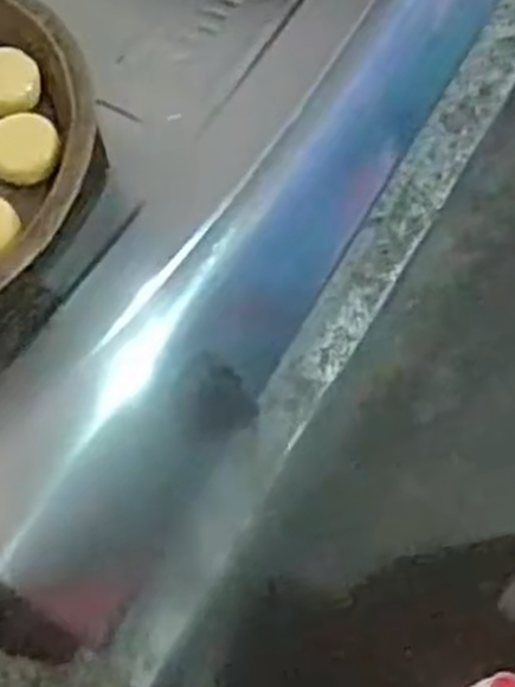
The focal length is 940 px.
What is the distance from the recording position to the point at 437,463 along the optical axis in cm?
109.2

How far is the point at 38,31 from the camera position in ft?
1.677

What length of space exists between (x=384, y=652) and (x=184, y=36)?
686 millimetres

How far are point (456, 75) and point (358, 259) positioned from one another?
0.590ft

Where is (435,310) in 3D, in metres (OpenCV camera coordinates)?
(0.211, -0.040, 1.118)

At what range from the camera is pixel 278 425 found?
0.603m

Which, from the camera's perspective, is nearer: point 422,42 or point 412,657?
point 422,42

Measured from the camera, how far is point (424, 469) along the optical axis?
1.089 m

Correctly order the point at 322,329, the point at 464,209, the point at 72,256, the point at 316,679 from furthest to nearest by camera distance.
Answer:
the point at 464,209 > the point at 316,679 > the point at 322,329 > the point at 72,256

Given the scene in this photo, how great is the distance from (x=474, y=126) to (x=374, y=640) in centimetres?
56.4

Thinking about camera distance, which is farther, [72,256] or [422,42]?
[422,42]

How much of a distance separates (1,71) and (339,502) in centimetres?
67.4

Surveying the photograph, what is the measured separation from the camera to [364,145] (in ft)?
2.101

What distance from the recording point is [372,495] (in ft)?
3.513

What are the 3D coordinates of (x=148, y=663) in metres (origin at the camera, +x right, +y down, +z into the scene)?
(-0.062, 0.180, 0.547)

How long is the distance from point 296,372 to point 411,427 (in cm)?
51.3

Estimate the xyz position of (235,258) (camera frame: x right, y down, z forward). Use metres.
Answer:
(-0.013, -0.050, 0.552)

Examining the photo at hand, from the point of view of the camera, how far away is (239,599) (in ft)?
3.305

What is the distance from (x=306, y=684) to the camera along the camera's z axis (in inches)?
39.26

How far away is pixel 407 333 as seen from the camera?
1113mm

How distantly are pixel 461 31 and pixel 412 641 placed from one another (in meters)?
0.625

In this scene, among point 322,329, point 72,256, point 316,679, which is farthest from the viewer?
point 316,679

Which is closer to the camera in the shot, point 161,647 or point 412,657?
point 161,647
